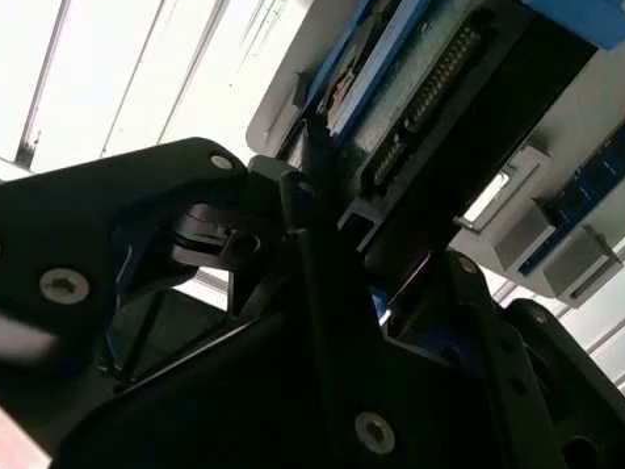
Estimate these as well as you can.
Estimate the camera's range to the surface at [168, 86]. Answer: The surface at [168, 86] has a depth from the camera of 257 mm.
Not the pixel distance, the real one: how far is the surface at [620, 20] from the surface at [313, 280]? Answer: The distance of the surface at [620, 20] from the surface at [313, 280] is about 62 mm.
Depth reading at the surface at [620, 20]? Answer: From the look of it, the surface at [620, 20] is 76 mm from the camera.
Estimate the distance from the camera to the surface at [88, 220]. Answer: From the look of it, the surface at [88, 220] is 79 mm from the camera.
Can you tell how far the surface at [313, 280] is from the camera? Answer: The surface at [313, 280] lies at roughly 86 mm from the camera.
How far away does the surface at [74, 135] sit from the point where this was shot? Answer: In this image, the depth of the surface at [74, 135] is roughly 274 mm.
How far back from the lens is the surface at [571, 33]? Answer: The camera depth at the surface at [571, 33] is 84 mm.
